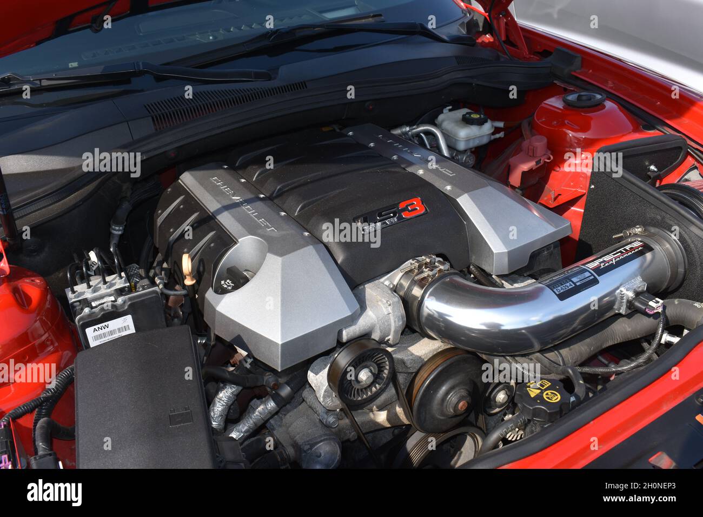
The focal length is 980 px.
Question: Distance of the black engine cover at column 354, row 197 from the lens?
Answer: Depth: 158.5 centimeters.

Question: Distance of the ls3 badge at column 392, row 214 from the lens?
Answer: Depth: 156.1 centimeters.

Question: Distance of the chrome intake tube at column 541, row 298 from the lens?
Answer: Depth: 149.1 centimeters.

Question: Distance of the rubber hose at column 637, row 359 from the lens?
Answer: Depth: 153.3 centimeters.

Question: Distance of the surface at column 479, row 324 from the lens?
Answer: Depth: 145.9 centimeters.

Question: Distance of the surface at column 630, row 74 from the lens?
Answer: Depth: 202.5 centimeters.

